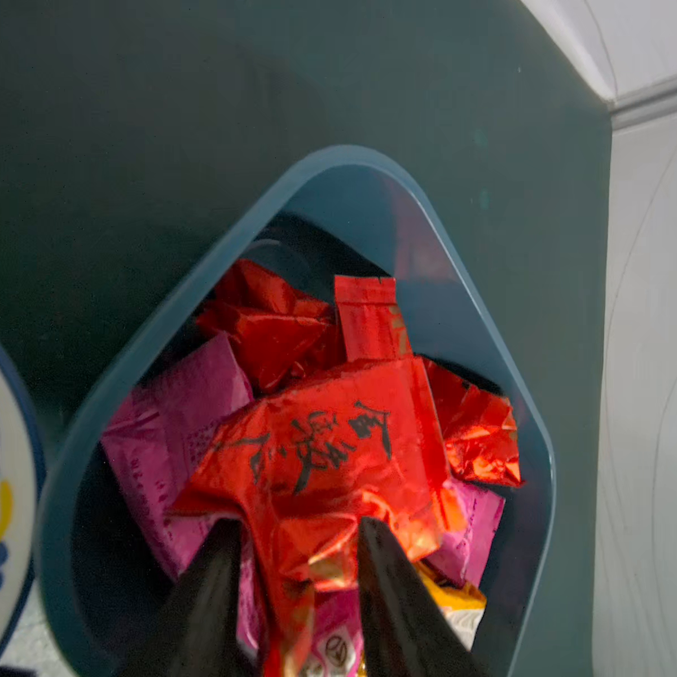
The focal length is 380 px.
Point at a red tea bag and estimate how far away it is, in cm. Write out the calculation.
Position in the image: (279, 325)
Opposite edges: (237, 361), (307, 294)
Size in the image = √((307 − 237)² + (361 − 294)²) = 97 px
Real size ≈ 3.5 cm
Depth = focal length × real size / size in the image = 380 × 3.5 / 97 = 13.7 cm
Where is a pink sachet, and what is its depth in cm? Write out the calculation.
Position in the image: (460, 560)
Opposite edges: (449, 579), (483, 488)
Size in the image = √((483 − 449)² + (579 − 488)²) = 97 px
Real size ≈ 5.1 cm
Depth = focal length × real size / size in the image = 380 × 5.1 / 97 = 20.0 cm
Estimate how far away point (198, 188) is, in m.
0.15
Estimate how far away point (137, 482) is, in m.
0.12
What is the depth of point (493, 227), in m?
0.29
